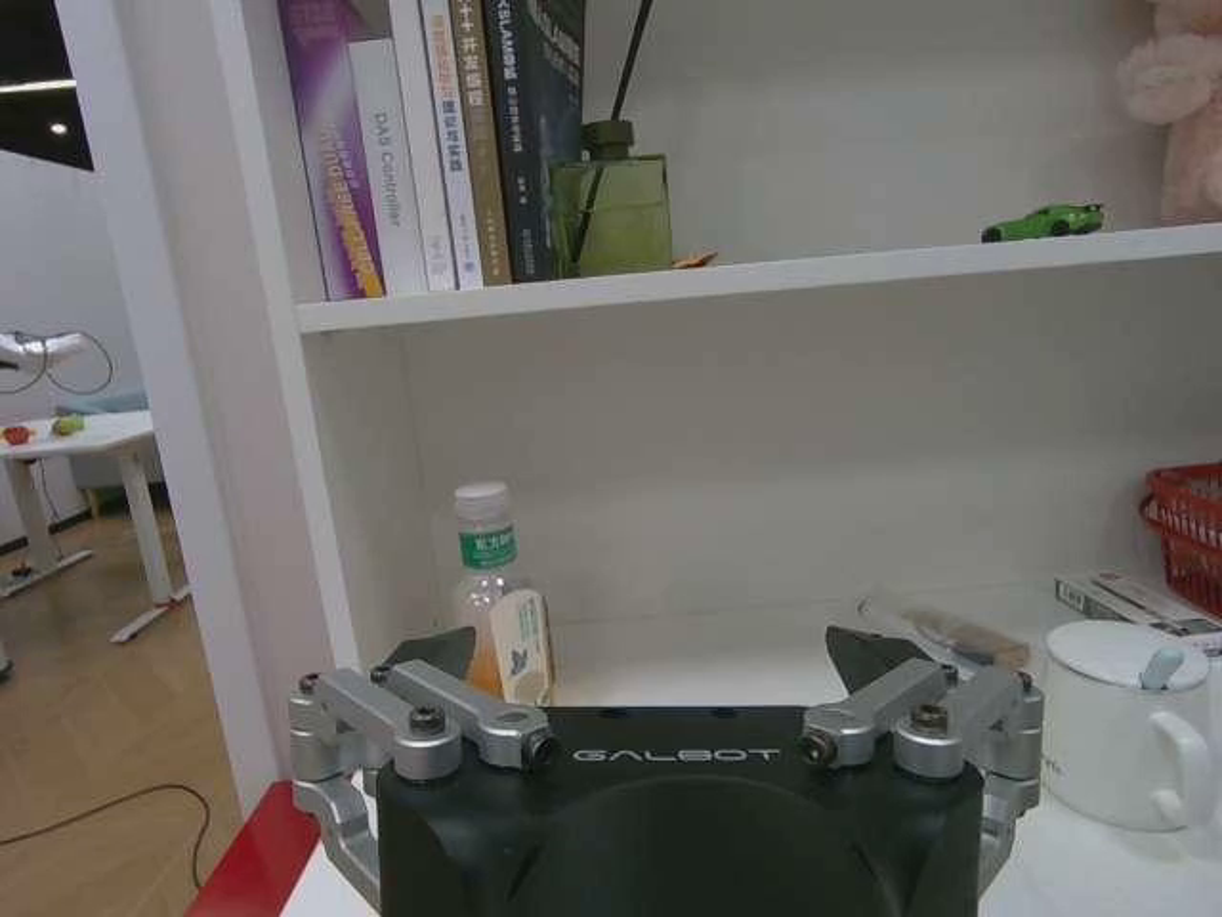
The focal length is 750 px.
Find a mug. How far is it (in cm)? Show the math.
Location: (1131, 719)
Endpoints: (1127, 623), (1127, 828)
Size in pixels = 828 - 623 = 205 px
Physical size ≈ 12.2 cm
Distance = focal length * physical size / size in pixels = 750 * 12.2 / 205 = 44.6 cm
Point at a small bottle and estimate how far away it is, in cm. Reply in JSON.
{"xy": [493, 616], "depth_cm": 54.3}
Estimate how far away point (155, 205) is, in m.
0.695
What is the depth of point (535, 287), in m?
0.482
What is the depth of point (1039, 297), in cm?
71.7
